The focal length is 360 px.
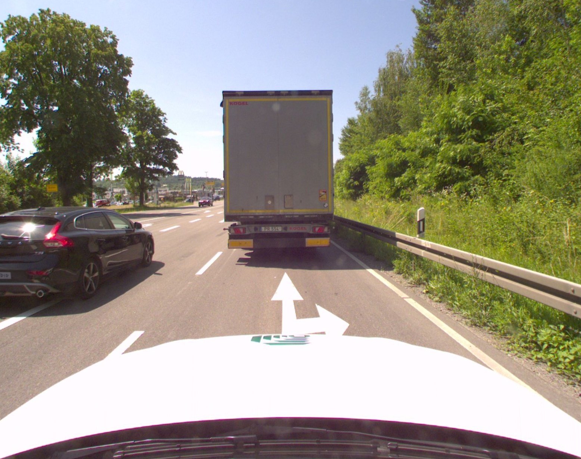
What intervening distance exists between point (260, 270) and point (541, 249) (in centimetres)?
568

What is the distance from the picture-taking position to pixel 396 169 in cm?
2116

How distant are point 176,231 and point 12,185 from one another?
88.0ft

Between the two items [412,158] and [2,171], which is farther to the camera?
[2,171]

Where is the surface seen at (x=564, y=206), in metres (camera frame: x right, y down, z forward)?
(6.47, -0.56, 8.89)

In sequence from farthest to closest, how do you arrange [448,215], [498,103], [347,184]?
[347,184] → [498,103] → [448,215]

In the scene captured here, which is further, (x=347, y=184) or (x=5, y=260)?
(x=347, y=184)

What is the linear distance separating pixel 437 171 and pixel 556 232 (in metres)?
8.55

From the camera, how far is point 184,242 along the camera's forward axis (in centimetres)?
1251

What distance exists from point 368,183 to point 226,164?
21.4m

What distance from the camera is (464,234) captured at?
10.9m

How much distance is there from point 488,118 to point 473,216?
460cm

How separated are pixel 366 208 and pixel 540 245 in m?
14.6

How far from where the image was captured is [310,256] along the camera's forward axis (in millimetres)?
8989

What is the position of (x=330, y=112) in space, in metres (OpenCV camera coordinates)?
(0.89, -2.68, 8.22)

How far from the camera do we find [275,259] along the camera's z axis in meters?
9.04

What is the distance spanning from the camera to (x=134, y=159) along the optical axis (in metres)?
52.3

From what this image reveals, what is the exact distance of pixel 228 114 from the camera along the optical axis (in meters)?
8.15

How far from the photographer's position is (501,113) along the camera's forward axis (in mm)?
14589

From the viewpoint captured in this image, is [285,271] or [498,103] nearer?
[285,271]

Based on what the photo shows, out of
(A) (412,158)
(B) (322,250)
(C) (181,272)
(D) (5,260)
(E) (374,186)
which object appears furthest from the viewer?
(E) (374,186)

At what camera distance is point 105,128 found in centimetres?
3137

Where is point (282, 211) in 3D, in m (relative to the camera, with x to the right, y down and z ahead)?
(-0.21, -0.44, 8.41)
